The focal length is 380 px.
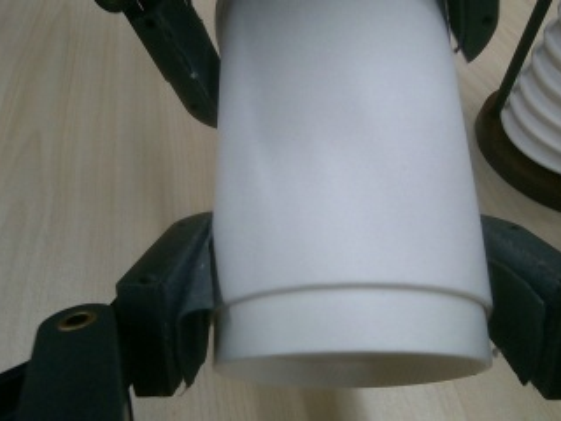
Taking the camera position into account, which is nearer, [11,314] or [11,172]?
[11,314]

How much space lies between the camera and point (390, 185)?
0.065 meters

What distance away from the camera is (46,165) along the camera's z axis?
203mm

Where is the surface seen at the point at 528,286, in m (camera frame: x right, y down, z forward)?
(0.045, 0.014, 0.067)

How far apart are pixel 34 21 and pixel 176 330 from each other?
306 millimetres

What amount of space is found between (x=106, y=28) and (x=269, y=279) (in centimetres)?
28.8

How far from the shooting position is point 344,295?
0.197ft

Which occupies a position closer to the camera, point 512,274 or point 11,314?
point 512,274

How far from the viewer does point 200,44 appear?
115 mm

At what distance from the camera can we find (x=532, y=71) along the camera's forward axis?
194 mm

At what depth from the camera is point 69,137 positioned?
216 mm

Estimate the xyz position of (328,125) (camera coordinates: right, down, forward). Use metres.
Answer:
(0.009, -0.015, 0.069)

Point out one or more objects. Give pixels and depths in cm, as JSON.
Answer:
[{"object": "cup", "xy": [342, 176], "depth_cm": 6.6}]

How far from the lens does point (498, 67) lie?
0.282 metres

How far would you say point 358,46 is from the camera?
7.3 cm

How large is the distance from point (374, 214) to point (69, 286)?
148mm

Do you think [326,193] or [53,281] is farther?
[53,281]

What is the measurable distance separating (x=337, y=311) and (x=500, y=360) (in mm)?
133
